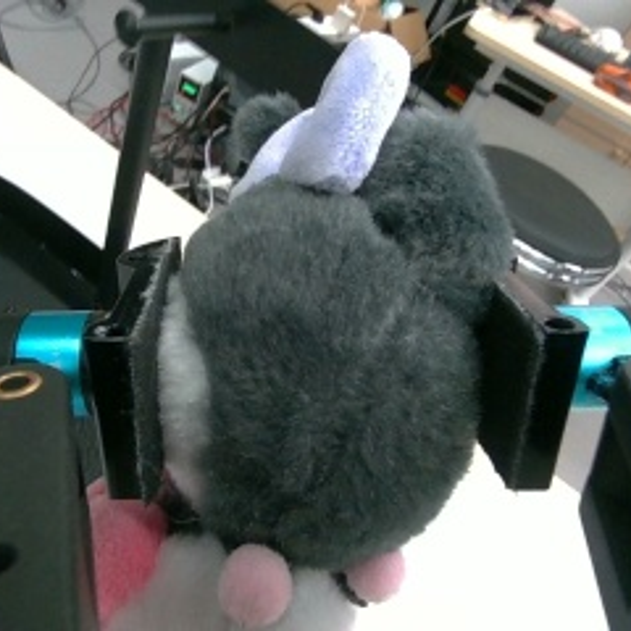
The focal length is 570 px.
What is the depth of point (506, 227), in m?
0.10
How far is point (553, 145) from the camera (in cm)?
166.3
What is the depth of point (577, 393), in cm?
8.7
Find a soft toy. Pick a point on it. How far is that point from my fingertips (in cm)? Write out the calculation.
Where the fingertips would meet: pixel (309, 359), depth ≈ 11.2 cm
Soft toy: pixel (332, 282), depth ≈ 8.8 cm
Forward = object depth - fingertip depth = 8.8 - 11.2 = -2.4 cm
Right of the fingertips ≈ 0.2 cm
Down from the fingertips ≈ -1.4 cm
Total distance = √(forward² + right² + down²) = √((-2.4)² + 0.2² + (-1.4)²) = 2.8 cm
